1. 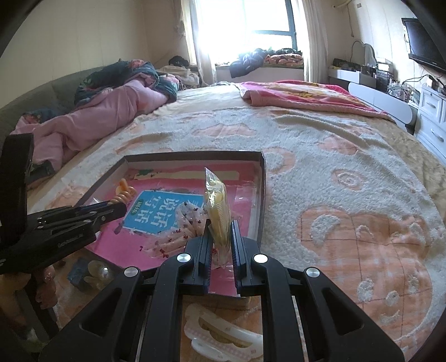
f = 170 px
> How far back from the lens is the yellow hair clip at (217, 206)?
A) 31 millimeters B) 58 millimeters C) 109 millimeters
C)
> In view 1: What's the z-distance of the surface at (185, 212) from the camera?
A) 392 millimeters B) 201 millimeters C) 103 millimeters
B)
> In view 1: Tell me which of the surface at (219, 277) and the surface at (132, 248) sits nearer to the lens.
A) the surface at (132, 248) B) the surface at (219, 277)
B)
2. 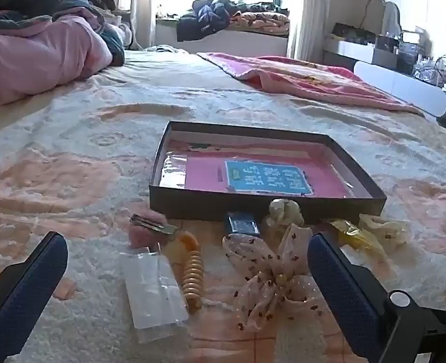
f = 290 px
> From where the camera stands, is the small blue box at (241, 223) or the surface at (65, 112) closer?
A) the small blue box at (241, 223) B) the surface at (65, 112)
A)
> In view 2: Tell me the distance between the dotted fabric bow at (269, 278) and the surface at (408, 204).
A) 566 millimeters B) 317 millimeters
B)
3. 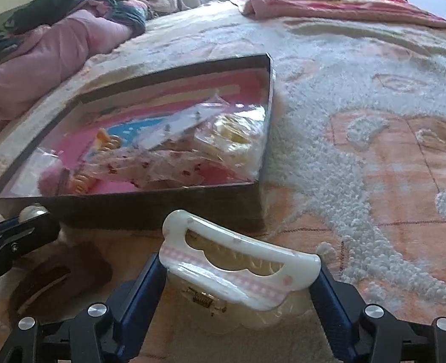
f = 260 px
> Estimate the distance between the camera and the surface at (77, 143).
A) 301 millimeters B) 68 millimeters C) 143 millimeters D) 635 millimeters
A)
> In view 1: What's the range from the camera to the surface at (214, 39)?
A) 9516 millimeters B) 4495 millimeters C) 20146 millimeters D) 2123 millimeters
D)
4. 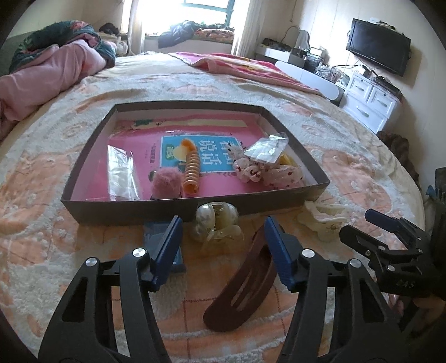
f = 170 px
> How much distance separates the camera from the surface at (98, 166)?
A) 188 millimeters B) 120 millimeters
A)
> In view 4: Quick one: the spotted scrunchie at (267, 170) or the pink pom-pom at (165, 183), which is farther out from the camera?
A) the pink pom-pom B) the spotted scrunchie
B)
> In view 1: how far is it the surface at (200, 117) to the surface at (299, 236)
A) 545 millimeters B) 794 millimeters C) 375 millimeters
A)
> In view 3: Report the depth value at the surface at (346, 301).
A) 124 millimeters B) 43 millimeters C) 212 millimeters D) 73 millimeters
D)
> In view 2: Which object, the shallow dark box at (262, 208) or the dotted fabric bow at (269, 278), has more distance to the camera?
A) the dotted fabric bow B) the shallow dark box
B)
